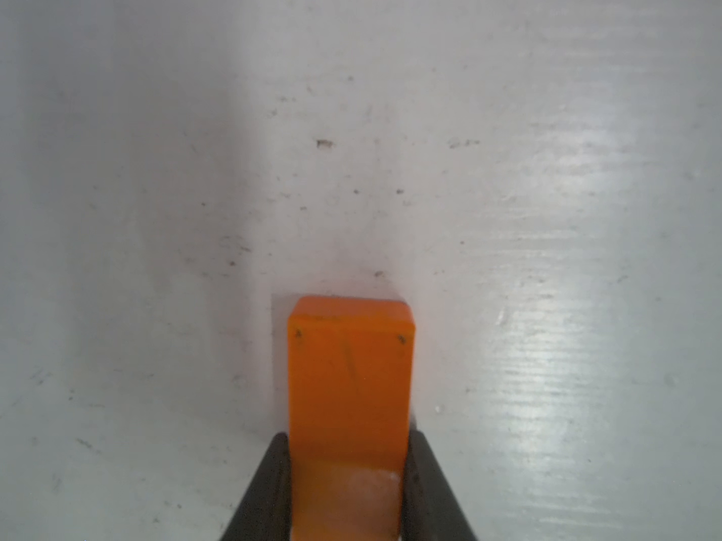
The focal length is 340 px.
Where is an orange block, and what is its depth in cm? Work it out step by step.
Pixel: (332, 497)
Opposite edges: (290, 418), (408, 418)
Size in the image = 408 − 290 = 118 px
Physical size ≈ 2.6 cm
Depth = focal length × physical size / size in the image = 340 × 2.6 / 118 = 7.5 cm
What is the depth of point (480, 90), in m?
0.068
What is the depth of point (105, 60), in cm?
7.5
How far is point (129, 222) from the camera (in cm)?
8.3
